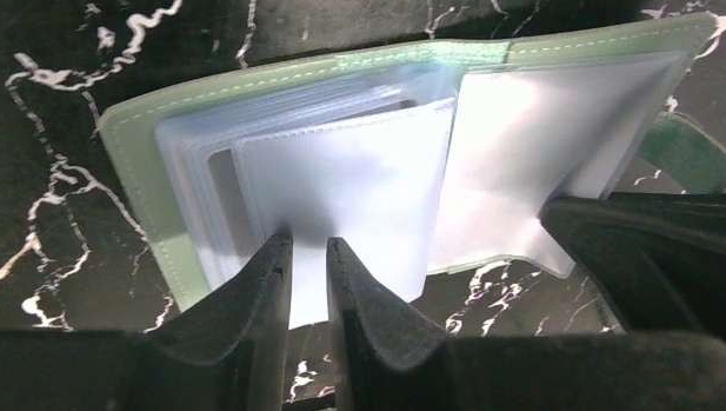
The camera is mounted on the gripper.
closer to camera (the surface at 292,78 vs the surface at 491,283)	surface at 292,78
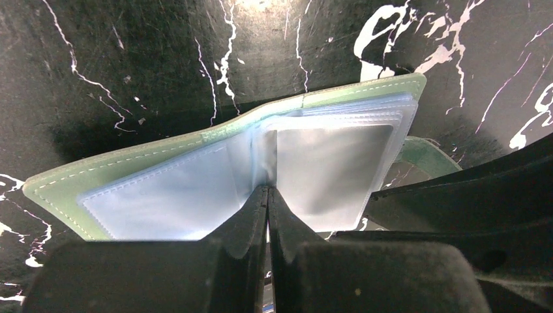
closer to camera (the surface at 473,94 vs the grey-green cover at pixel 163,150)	grey-green cover at pixel 163,150
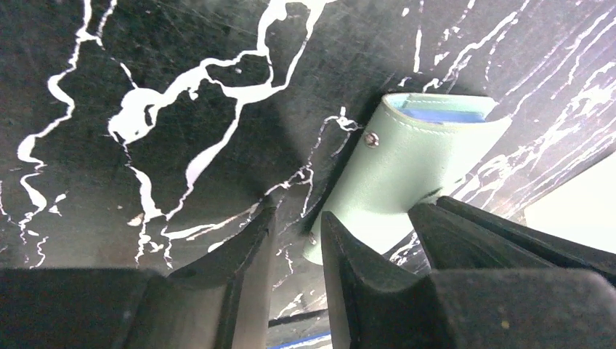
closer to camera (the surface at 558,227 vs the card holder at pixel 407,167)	card holder at pixel 407,167
